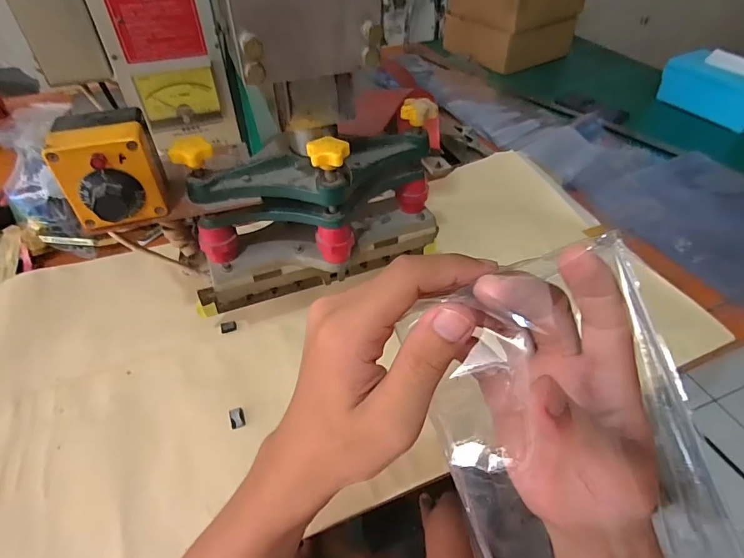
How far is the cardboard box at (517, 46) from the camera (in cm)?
131.0
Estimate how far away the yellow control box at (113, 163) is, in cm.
37.4
